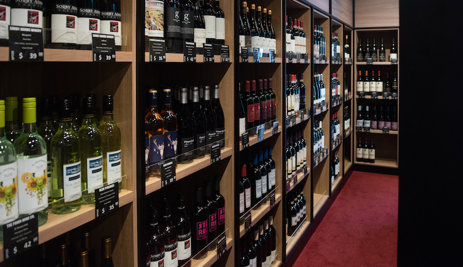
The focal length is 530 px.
Prompt: Relative to the camera, is the surface at 93,134 nearer than the white wine label at pixel 32,183? Reply YES or NO.
Response: NO

Prompt: Estimate the camera's range to the surface at 89,75. Roughly is fine. Tell me briefly.
Response: Somewhere near 1.6 m.

Prompt: The wooden shelf at pixel 186,170 or the white wine bottle at pixel 32,165, farther from camera? Tell me briefly.
Response: The wooden shelf is more distant.

Prompt: depth from camera for the price sign holder at pixel 106,199
Roughly is fine. Tell me briefly.
Response: It's about 1.4 m away.

Prompt: Which of the surface at 230,132 and the surface at 266,197 is at the front, depth-wise? Tell me briefly.
Response: The surface at 230,132 is nearer.

